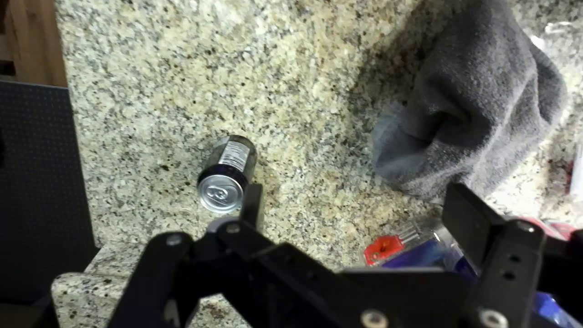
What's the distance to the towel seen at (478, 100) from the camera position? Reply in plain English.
Measured from the camera, the towel seen at (478, 100) is 14.3 in away.
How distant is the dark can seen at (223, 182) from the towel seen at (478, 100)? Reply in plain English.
In the real scene, the towel seen at (478, 100) and the dark can seen at (223, 182) are separated by 11.8 in, point to point.
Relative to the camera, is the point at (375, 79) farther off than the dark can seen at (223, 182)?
Yep.
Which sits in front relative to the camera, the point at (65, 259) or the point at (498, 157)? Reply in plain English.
Of the point at (65, 259) and the point at (498, 157), the one in front from the camera's view is the point at (498, 157).
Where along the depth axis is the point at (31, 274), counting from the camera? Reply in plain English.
The camera is separated from the point at (31, 274) by 70.4 in.
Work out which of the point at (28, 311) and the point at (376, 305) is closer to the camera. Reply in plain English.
Of the point at (28, 311) and the point at (376, 305), the one in front from the camera's view is the point at (376, 305).
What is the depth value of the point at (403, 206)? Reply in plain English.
The camera is separated from the point at (403, 206) by 21.8 in.
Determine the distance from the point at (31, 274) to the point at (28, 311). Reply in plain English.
A straight line from the point at (31, 274) to the point at (28, 311) would be 10.5 in long.
